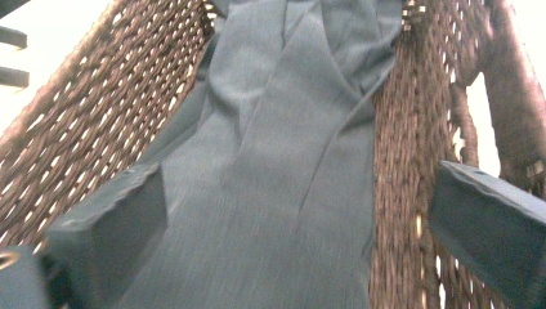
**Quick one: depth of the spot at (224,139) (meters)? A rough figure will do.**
About 0.27 m

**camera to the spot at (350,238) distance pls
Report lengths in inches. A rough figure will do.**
About 8 in

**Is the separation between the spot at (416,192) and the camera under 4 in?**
No

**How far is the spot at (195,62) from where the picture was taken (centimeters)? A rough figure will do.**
About 35 cm

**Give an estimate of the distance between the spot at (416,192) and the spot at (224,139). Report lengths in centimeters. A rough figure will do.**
About 18 cm

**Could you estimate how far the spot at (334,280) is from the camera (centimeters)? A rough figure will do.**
About 20 cm

